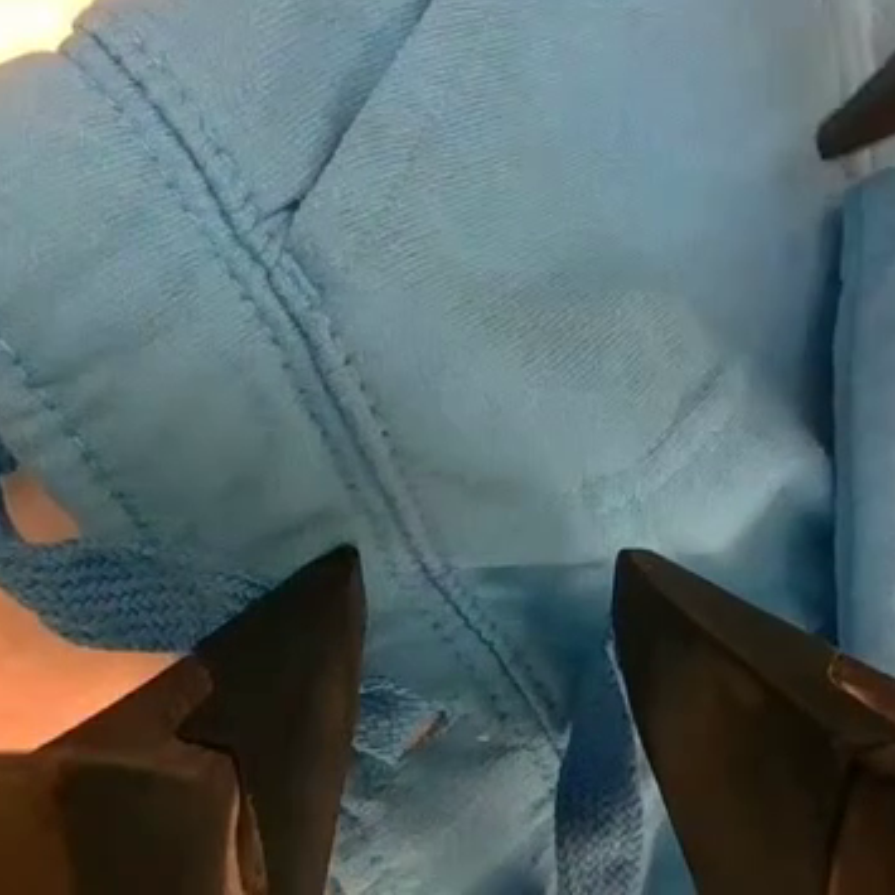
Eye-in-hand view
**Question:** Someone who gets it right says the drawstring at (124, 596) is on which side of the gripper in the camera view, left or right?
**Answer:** left

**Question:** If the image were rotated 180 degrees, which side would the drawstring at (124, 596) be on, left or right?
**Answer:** right

